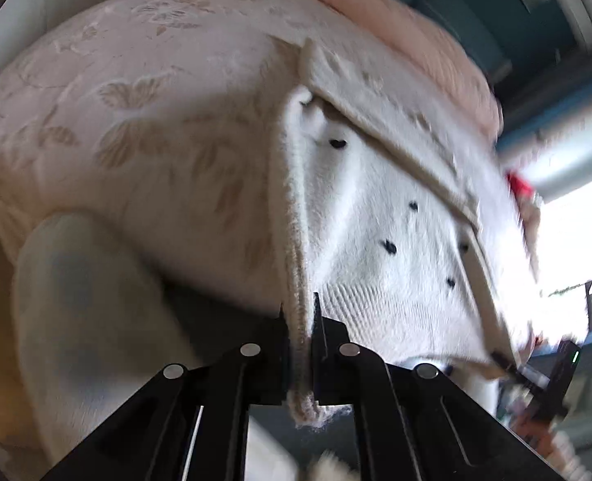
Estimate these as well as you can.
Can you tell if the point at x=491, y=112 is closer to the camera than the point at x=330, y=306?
no
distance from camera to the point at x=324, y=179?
around 0.227m
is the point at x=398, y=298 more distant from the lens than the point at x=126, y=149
yes
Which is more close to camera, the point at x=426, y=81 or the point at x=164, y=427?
the point at x=164, y=427
